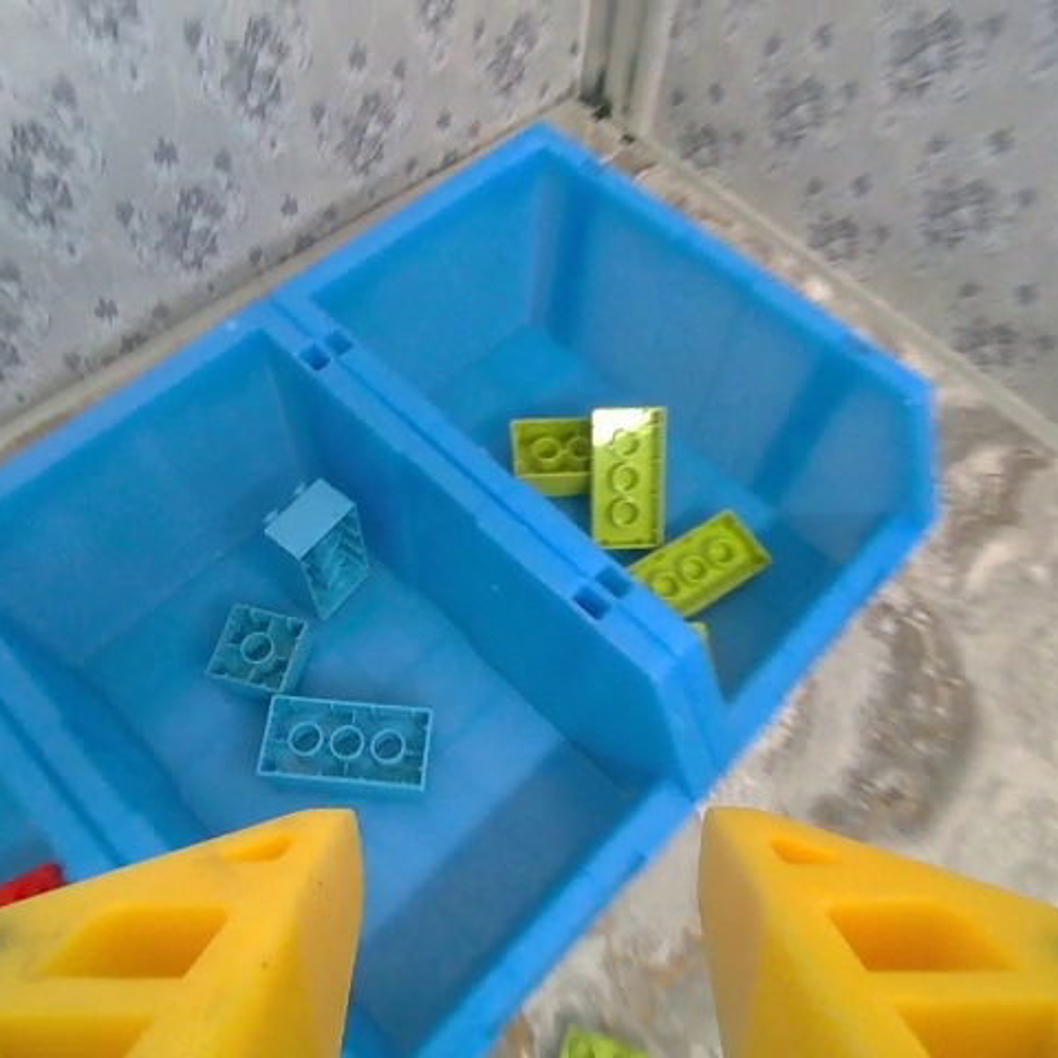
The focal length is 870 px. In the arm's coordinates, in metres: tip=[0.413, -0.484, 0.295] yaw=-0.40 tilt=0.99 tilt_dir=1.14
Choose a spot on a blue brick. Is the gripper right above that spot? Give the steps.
Blue brick: at (358, 748)
Spot straight below the gripper: (494, 982)
Offset right in the picture ≈ -0.053 m
Offset up in the picture ≈ 0.082 m
Picture right, in the arm's axes = (cos(yaw), sin(yaw)) = (cos(-0.40), sin(-0.40)) = (0.921, -0.389)
Picture up, in the arm's axes = (-sin(yaw), cos(yaw)) = (0.389, 0.921)
Move = offset right · picture right + offset up · picture up = -0.053 · (0.921, -0.389) + 0.082 · (0.389, 0.921) = (-0.017, 0.096) m
New position = tip + move = (0.413, -0.484) + (-0.017, 0.096) = (0.396, -0.388) m
Distance to move = √((-0.017)² + 0.096²) = 0.097 m
Lined up (within 0.02 m)? 0.097 ≥ 0.02, so no
